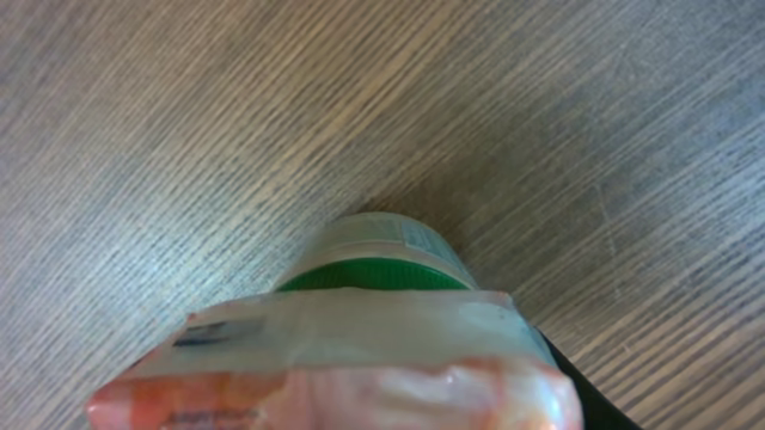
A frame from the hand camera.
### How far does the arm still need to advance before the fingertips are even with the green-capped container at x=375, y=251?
0.6 in

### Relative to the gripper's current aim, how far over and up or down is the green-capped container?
0.0 in left, then 0.8 in up

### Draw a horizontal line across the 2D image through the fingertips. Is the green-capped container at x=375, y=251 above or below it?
above

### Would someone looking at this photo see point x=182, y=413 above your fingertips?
no

